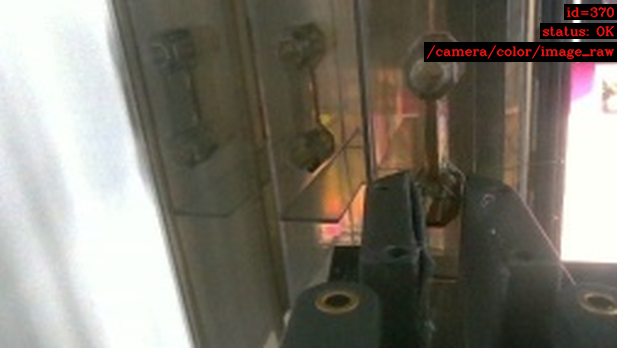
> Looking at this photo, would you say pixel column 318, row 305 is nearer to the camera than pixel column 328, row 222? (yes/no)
yes
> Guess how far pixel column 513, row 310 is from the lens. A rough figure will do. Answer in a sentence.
In camera coordinates, pixel column 513, row 310 has a depth of 71 millimetres.
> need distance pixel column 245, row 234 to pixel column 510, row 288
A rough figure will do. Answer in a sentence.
A string stretched from pixel column 245, row 234 to pixel column 510, row 288 would measure 99 millimetres.
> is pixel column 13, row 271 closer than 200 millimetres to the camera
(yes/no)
yes
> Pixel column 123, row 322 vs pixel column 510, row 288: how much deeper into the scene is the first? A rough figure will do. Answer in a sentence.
The range offset of pixel column 123, row 322 beyond pixel column 510, row 288 is 84 millimetres.
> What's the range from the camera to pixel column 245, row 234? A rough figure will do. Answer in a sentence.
The estimated depth of pixel column 245, row 234 from the camera is 159 millimetres.
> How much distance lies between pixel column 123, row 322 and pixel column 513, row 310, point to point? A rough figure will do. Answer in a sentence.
The 3D distance between pixel column 123, row 322 and pixel column 513, row 310 comes to 117 millimetres.
